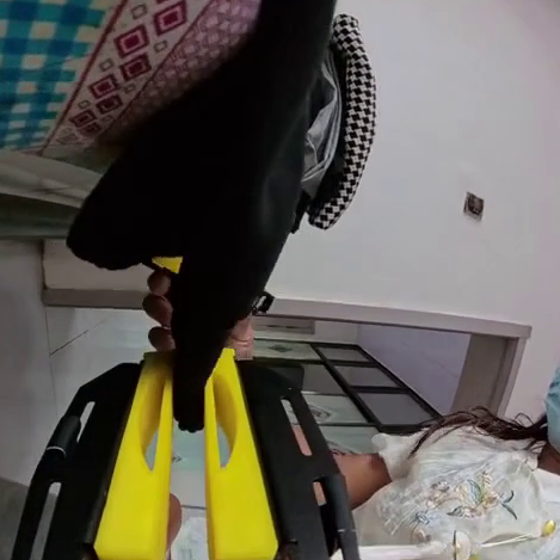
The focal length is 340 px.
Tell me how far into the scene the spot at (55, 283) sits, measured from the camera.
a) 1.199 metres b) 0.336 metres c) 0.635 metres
a) 1.199 metres
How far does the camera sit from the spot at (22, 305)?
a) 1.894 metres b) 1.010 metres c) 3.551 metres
b) 1.010 metres
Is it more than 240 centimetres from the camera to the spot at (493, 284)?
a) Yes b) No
b) No
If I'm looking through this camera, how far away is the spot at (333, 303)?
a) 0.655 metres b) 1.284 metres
b) 1.284 metres
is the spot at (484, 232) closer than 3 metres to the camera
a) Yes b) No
a) Yes
